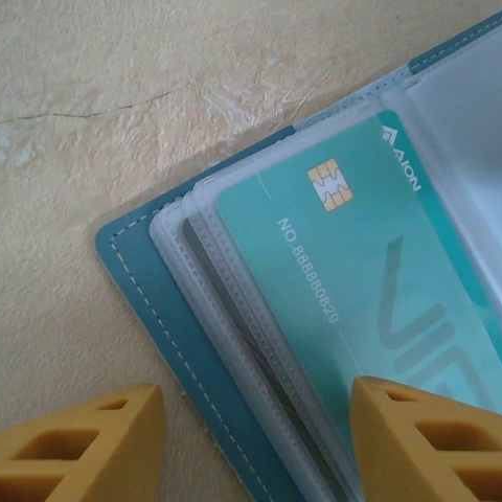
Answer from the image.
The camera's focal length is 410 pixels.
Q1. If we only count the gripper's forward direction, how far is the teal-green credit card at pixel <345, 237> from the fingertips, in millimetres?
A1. 21 millimetres

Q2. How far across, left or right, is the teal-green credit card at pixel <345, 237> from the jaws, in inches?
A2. 0.9 inches to the right

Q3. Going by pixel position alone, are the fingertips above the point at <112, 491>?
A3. yes

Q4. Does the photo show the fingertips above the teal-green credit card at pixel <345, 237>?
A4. no

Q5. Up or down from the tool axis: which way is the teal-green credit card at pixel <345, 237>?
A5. up

